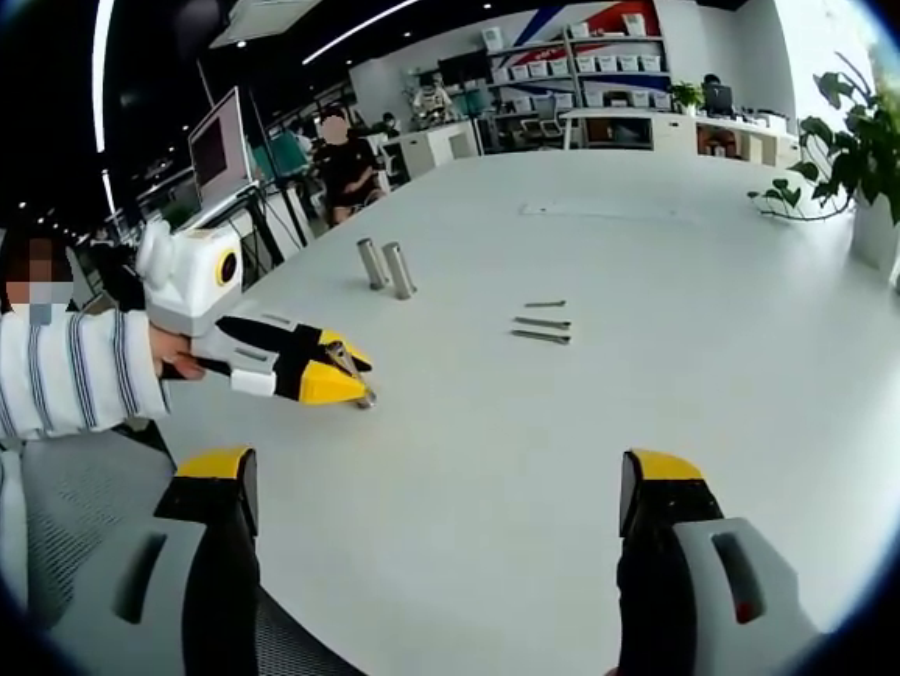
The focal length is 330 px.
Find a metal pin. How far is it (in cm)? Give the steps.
Position in the image: (393, 251)
Opposite edges: (388, 245), (408, 297)
Size in the image = √((408 − 388)² + (297 − 245)²) = 56 px
Actual size ≈ 6.5 cm
Distance = focal length × actual size ÷ size in the image = 330 × 6.5 ÷ 56 = 38.3 cm
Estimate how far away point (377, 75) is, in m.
4.902
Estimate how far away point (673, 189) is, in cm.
46.7
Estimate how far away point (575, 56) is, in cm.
341.6
